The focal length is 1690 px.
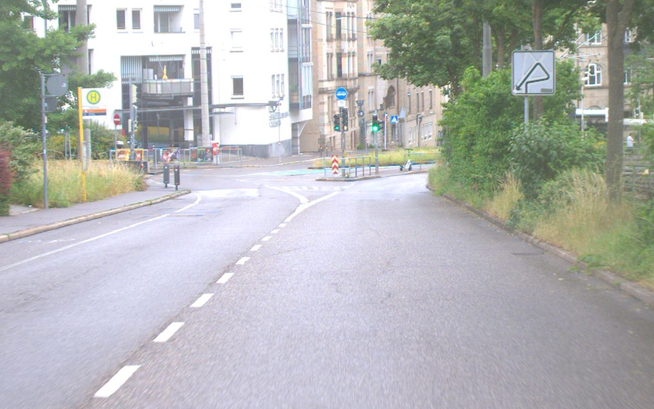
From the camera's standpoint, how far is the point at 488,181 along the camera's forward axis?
44392 millimetres

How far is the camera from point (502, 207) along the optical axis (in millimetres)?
36803

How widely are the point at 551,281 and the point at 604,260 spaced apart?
1446 mm

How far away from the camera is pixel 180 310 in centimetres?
1601

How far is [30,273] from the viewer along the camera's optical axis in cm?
2218

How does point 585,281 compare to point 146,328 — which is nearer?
point 146,328

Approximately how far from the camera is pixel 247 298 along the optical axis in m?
17.2

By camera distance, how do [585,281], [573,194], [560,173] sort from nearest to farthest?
[585,281] → [573,194] → [560,173]

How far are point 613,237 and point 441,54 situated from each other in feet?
141

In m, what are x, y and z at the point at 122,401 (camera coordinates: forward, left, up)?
(10.33, 1.24, -1.19)

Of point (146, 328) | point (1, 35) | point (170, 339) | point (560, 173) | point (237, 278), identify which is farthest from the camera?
point (1, 35)

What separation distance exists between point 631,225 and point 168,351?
9696mm

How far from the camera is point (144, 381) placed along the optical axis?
439 inches

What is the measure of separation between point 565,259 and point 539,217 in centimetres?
590

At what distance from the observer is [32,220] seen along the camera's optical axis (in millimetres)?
37094

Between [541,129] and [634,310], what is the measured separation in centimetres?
1686

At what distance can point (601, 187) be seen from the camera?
967 inches

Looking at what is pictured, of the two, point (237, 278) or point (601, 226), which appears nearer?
point (237, 278)

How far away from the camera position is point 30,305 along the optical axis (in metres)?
17.3

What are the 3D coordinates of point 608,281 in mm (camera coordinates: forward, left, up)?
(18647, -3117, -847)

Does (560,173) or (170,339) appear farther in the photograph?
(560,173)

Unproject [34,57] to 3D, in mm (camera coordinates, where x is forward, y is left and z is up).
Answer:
(57724, 9968, 4965)

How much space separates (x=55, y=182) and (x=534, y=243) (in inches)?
832
